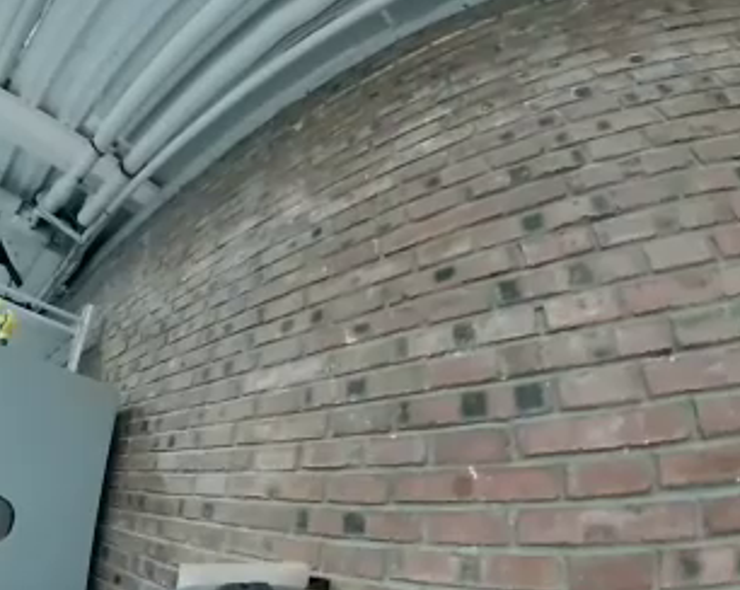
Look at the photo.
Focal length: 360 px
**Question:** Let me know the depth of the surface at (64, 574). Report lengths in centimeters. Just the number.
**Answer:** 53.7

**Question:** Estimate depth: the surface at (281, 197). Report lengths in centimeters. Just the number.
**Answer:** 109.1

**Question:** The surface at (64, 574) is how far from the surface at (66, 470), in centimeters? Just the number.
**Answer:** 30.5

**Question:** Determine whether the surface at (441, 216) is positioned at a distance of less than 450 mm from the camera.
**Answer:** no

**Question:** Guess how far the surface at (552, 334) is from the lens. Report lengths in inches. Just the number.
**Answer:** 22.3

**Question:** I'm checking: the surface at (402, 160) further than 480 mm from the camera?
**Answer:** yes

